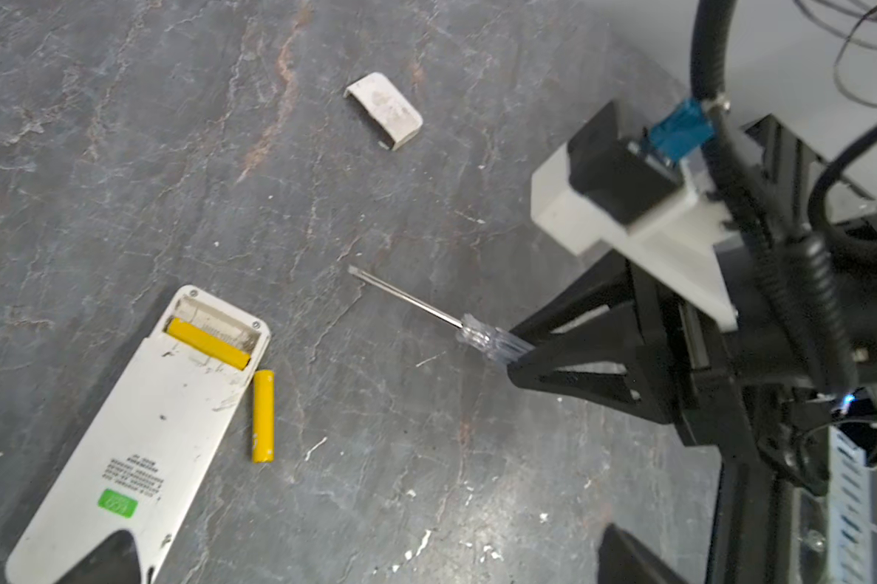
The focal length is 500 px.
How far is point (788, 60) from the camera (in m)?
0.531
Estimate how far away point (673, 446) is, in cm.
34.2
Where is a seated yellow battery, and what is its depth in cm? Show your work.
Location: (208, 344)
Edges: (169, 324), (245, 363)
Apparent span = √((245 - 169)² + (363 - 324)²) = 85 px
True span ≈ 4.3 cm
Distance from the camera = focal length × true span / apparent span = 500 × 4.3 / 85 = 25.3 cm
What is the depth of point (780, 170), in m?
0.534
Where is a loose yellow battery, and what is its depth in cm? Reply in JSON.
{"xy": [264, 416], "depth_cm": 25.4}
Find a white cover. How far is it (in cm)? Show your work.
Location: (384, 109)
Edges: (360, 78), (412, 138)
Apparent span = √((412 - 360)² + (138 - 78)²) = 79 px
True span ≈ 5.8 cm
Distance from the camera = focal length × true span / apparent span = 500 × 5.8 / 79 = 36.7 cm
